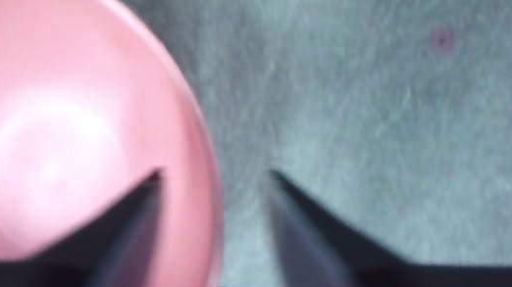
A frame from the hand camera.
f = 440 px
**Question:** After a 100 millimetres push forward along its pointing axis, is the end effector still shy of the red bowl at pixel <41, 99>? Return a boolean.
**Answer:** false

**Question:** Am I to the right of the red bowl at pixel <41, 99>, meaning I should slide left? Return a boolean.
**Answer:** true

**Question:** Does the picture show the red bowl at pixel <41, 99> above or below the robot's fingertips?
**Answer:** above

